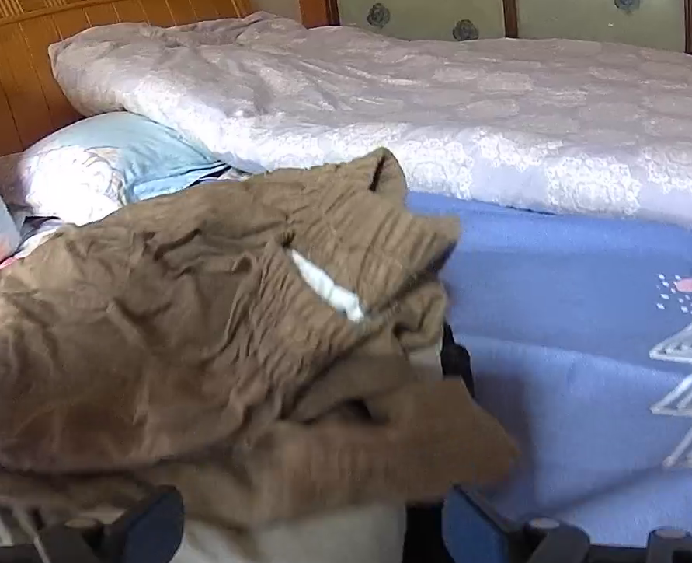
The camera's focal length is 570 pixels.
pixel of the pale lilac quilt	x=557, y=124
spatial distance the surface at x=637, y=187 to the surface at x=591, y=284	0.187 m.
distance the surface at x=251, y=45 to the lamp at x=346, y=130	Not in view.
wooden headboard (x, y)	x=10, y=53
